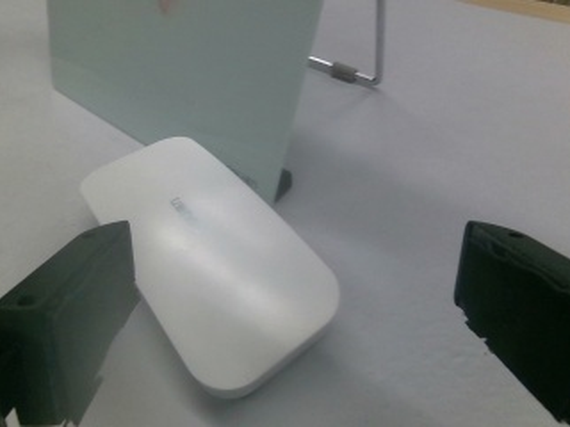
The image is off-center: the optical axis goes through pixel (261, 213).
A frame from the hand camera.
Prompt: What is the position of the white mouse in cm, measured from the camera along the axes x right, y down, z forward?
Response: (-0.9, 2.6, 14.4)

